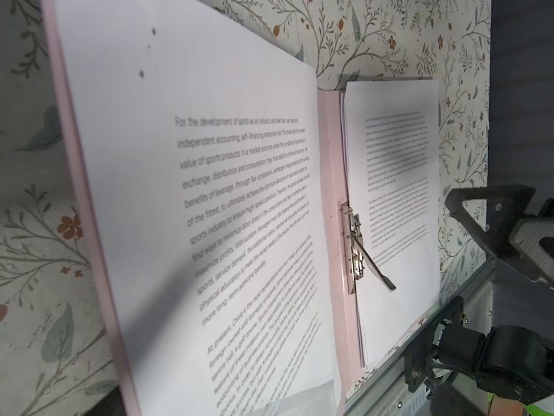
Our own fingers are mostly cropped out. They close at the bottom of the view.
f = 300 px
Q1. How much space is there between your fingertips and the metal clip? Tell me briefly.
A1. Roughly 25.4 cm.

